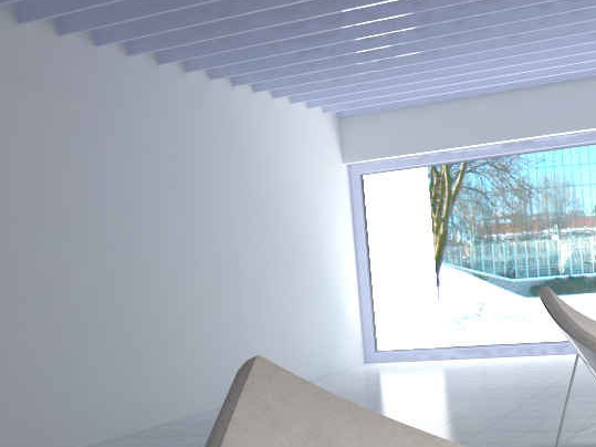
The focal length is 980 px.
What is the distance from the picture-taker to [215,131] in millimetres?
7559

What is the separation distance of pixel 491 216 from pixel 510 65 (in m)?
3.19

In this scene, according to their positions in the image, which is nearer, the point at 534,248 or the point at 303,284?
the point at 303,284

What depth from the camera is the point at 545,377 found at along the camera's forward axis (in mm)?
7238

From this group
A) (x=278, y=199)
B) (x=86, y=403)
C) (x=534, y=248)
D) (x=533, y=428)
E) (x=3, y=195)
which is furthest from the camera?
(x=534, y=248)

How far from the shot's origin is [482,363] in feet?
28.7

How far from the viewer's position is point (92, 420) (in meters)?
5.84

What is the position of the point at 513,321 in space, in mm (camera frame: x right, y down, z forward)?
(2388, 1083, 10780)

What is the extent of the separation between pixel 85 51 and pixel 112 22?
1.53ft

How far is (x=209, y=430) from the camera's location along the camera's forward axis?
5970 millimetres

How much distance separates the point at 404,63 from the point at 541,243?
151 inches

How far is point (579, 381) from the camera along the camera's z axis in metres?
6.86

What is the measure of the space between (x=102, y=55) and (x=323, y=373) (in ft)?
12.4

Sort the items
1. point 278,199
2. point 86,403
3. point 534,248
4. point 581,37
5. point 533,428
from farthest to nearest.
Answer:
1. point 534,248
2. point 278,199
3. point 581,37
4. point 86,403
5. point 533,428

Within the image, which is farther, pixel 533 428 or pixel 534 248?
pixel 534 248

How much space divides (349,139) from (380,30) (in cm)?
319

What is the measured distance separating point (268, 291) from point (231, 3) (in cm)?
286

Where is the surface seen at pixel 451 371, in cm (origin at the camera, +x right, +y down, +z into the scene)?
(132, 126, 830)

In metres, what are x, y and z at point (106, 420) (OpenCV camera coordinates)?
(-1.18, 1.21, 5.96)

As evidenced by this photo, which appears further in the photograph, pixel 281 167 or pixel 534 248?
pixel 534 248

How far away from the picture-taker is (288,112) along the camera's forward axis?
345 inches

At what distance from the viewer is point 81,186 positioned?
601 centimetres

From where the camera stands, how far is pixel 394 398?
22.2 ft
